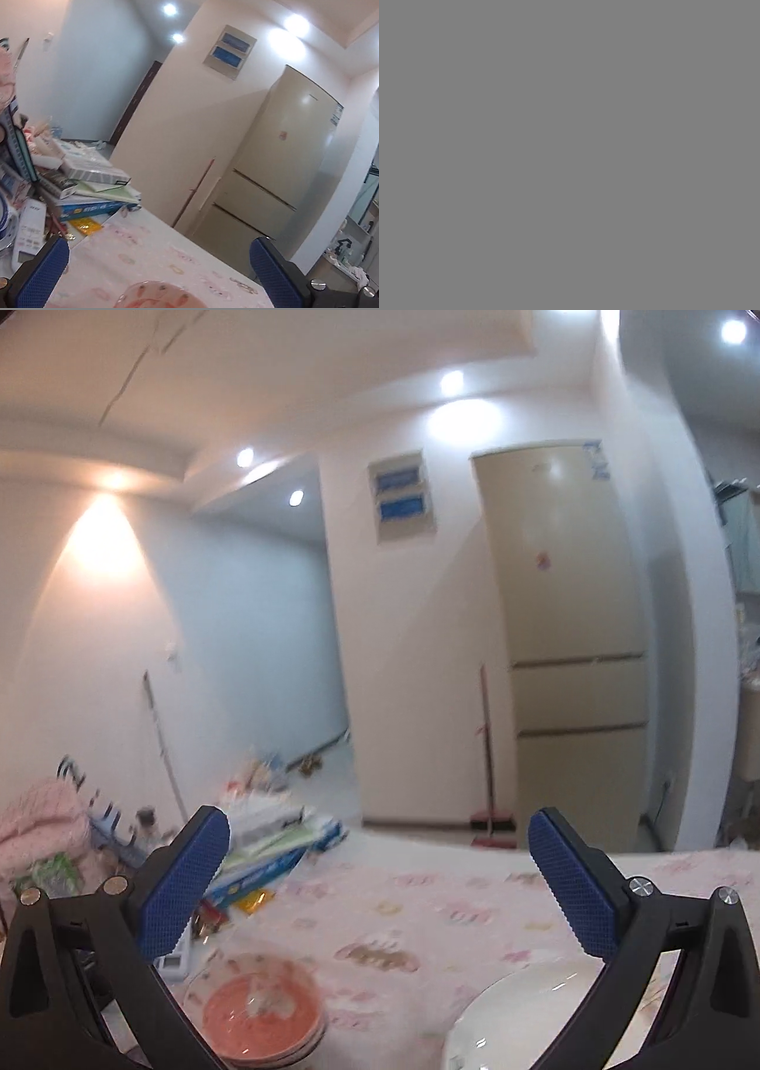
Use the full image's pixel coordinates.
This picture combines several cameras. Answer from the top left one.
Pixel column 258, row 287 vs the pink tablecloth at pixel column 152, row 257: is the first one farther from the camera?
Yes.
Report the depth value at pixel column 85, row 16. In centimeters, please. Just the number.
197.0
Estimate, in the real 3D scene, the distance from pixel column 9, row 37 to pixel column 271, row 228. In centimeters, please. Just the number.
262.5
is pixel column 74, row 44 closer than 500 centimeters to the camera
Yes.
